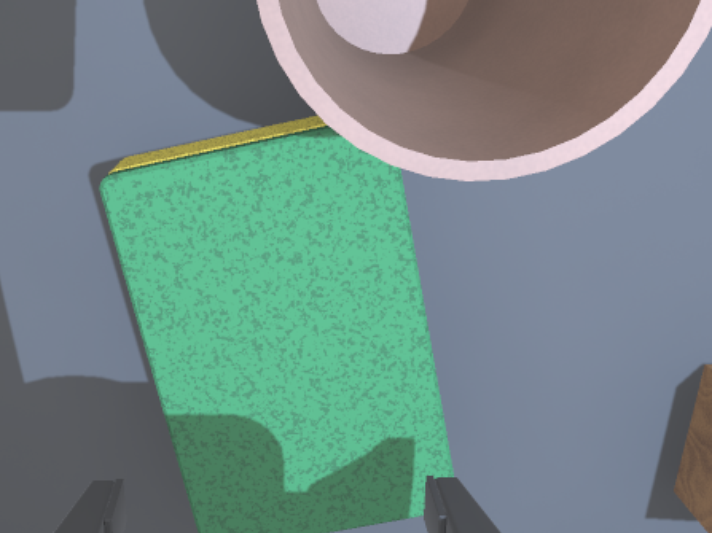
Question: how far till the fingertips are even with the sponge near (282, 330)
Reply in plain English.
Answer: 0.023m along the approach axis.

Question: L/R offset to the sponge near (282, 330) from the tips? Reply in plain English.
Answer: 0.002m right, more or less.

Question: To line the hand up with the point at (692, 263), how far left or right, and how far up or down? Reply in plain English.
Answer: 0.118m right and 0.042m up, then it's aligned.

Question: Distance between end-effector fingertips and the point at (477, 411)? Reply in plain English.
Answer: The point at (477, 411) is 0.078m away.

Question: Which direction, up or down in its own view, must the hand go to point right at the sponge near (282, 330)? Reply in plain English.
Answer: Up, in the camera frame.

